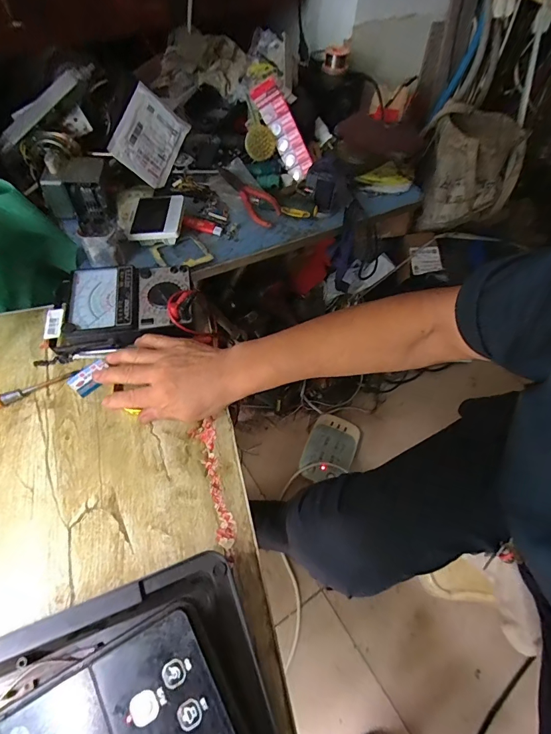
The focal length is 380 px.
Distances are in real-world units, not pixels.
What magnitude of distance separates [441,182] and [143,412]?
0.902 meters

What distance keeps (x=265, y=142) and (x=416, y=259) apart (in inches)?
20.31

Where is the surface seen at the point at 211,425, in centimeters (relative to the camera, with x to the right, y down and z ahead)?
(-8.0, 7.3, 47.7)

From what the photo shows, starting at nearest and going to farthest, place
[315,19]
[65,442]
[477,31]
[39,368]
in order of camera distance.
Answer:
1. [65,442]
2. [39,368]
3. [315,19]
4. [477,31]

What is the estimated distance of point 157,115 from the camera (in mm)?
708

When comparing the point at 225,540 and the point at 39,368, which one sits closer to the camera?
the point at 225,540

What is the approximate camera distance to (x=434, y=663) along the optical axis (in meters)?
0.769

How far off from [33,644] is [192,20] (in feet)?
3.489

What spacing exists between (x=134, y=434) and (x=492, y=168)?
1.016 meters

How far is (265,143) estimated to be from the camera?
73.4cm

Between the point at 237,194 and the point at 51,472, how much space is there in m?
0.559

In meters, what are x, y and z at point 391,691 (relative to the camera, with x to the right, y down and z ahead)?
(0.223, 0.626, 0.738)

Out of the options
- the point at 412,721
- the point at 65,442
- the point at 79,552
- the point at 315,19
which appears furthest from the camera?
the point at 315,19

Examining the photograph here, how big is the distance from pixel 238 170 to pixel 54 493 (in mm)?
629

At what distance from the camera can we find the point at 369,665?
29.90 inches

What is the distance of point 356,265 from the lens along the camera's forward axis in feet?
3.660

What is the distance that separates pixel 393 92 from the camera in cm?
89.3

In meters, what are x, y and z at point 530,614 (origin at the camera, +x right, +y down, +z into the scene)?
(0.358, 0.348, 0.537)

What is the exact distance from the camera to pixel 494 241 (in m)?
1.085

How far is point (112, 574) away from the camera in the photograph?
1.284ft

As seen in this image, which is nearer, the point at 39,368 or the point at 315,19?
the point at 39,368

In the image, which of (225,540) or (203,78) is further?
(203,78)

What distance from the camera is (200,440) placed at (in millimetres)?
464
